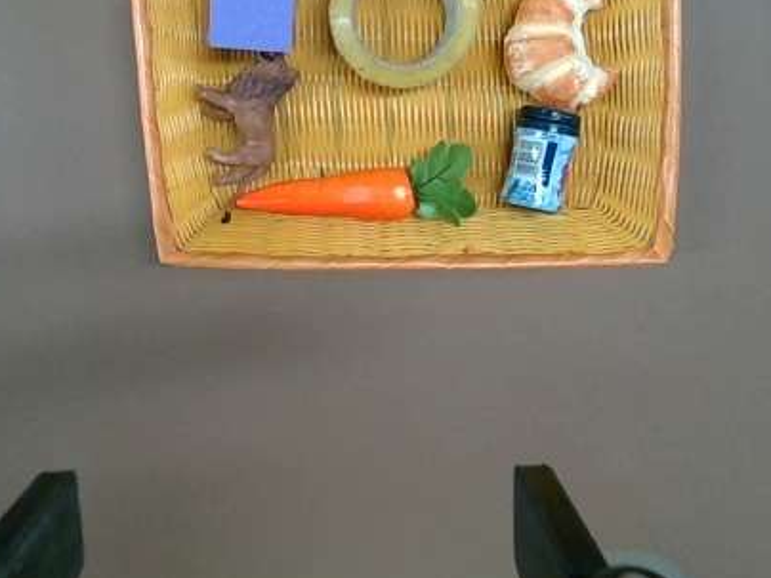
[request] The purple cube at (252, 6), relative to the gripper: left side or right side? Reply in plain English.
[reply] With respect to the fingers, the purple cube at (252, 6) is located on the left.
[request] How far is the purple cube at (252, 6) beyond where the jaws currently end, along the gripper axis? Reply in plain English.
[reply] Along the gripper's pointing direction, the purple cube at (252, 6) lies ahead of the fingertips by 0.385 meters.
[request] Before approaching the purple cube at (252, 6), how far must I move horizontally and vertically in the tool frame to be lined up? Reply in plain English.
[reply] To center the purple cube at (252, 6) on the tool axis, the gripper moves 0.054 meters left and 0.162 meters up.
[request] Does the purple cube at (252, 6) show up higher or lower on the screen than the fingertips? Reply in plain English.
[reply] The purple cube at (252, 6) is higher in the image.
